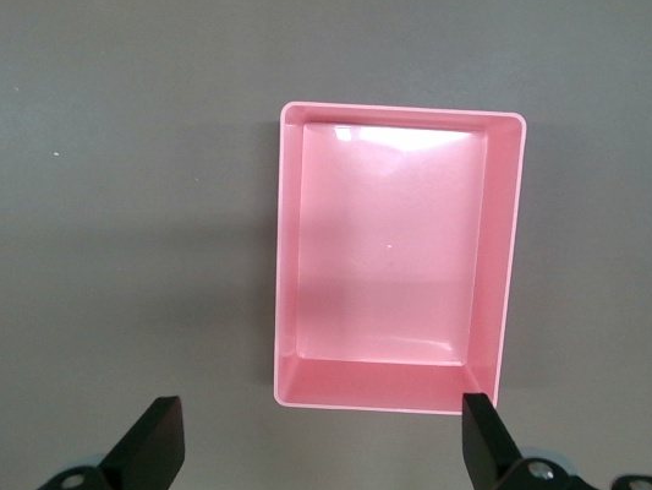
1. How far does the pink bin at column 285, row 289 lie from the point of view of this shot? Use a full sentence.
The pink bin at column 285, row 289 sits 20.9 inches from the camera.
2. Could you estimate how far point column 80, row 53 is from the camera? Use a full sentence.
The distance from the camera to point column 80, row 53 is 21.9 inches.
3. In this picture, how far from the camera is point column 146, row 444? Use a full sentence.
In this image, the depth of point column 146, row 444 is roughly 5.0 inches.
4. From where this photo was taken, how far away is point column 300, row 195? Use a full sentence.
Point column 300, row 195 sits 22.4 inches from the camera.
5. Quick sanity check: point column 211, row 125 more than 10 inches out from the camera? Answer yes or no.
yes
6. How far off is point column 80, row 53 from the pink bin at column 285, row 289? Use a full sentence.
Between the pink bin at column 285, row 289 and point column 80, row 53, the distance is 14.4 inches.
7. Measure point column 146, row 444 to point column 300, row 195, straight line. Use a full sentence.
The vector from point column 146, row 444 to point column 300, row 195 has a length of 18.0 inches.
